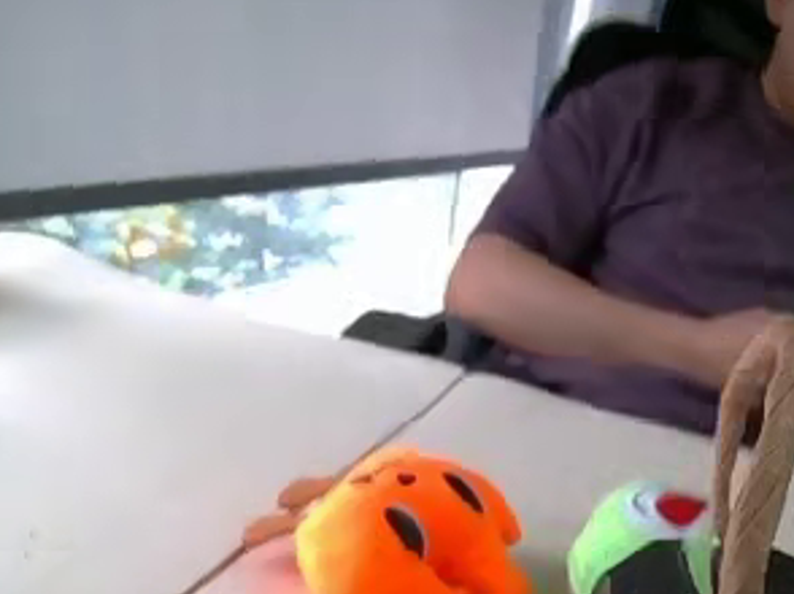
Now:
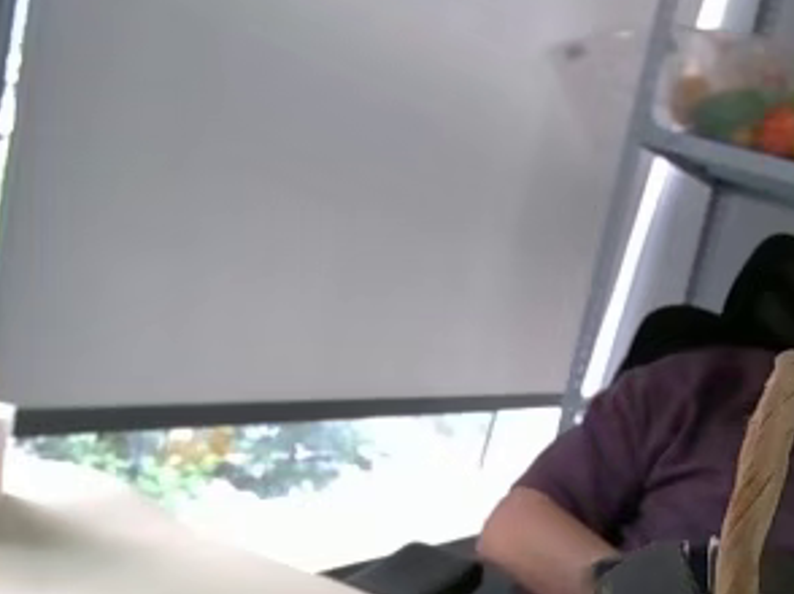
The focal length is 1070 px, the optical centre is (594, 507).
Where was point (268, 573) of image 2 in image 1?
[228, 322]
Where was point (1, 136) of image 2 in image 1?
out of view
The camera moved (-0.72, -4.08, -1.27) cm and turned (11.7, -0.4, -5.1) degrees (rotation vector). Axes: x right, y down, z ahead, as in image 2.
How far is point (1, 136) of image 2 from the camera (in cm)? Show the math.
Same point in image 1: out of view, so can't triangulate
Depth by eye ≈ 85.6 cm
